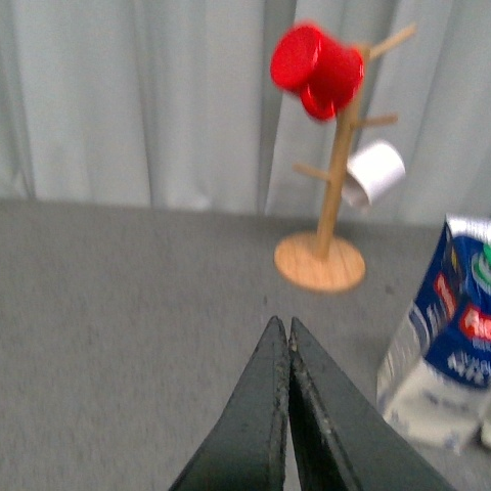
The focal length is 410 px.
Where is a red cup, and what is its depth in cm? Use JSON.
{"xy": [311, 65], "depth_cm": 37.5}
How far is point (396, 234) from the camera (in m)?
0.668
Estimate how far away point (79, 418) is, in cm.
37.1
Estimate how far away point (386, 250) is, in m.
0.629
